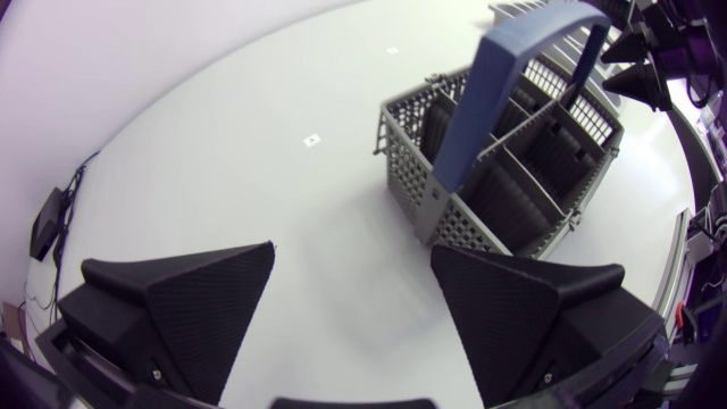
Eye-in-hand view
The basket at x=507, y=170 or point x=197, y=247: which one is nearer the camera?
basket at x=507, y=170

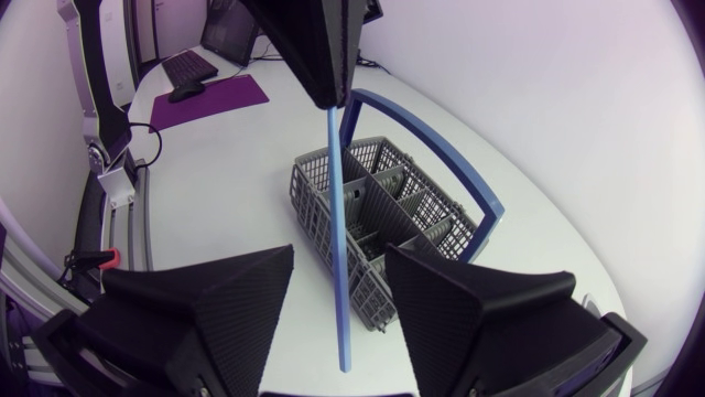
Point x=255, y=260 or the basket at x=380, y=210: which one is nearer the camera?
point x=255, y=260

